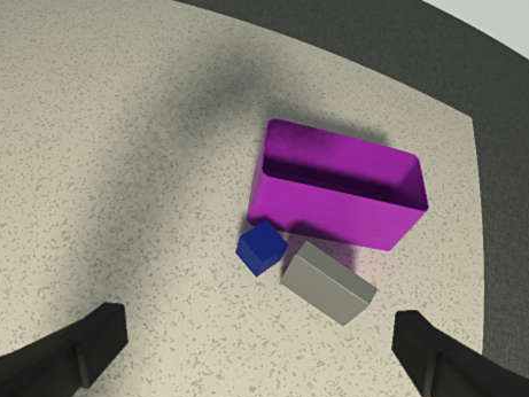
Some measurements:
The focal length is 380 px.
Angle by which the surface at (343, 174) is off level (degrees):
90°
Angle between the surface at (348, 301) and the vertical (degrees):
0°
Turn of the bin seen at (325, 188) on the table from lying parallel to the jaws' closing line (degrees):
4°
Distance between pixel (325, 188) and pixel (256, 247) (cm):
16.0 centimetres
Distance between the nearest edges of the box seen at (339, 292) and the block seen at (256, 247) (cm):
1.4 centimetres
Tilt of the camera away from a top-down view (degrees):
38°
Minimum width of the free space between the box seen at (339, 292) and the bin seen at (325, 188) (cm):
4.9 centimetres
